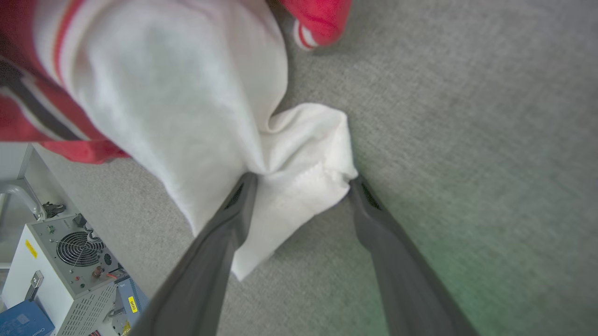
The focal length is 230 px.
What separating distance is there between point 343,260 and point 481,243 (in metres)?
0.050

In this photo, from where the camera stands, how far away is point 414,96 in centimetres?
7.7

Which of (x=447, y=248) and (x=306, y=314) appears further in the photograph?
(x=306, y=314)

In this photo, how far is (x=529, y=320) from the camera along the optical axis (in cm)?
7.4

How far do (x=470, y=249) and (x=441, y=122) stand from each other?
0.046 m

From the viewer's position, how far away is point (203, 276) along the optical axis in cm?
6.4

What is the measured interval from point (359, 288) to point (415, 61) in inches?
3.56

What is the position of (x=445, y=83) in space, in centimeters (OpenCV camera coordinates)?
(4.8, -2.7, 7.4)

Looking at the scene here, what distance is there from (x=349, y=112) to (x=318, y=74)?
1.9 centimetres

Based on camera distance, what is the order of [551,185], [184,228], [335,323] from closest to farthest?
[551,185]
[335,323]
[184,228]

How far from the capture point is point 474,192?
0.244ft

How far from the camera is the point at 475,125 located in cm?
7.2

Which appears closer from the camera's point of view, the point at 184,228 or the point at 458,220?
the point at 458,220

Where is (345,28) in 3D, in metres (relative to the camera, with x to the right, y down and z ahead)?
(0.017, -0.051, 0.084)

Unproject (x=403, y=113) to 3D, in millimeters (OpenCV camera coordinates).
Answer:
(36, -18, 79)

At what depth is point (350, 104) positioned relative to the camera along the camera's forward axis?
0.084m

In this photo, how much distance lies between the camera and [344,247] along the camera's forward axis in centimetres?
9.4

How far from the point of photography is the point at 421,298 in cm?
5.6

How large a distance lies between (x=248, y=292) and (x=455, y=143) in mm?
115

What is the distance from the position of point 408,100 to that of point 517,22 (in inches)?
1.51

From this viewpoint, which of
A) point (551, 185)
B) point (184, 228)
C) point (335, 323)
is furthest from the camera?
point (184, 228)

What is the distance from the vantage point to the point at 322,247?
0.321 feet
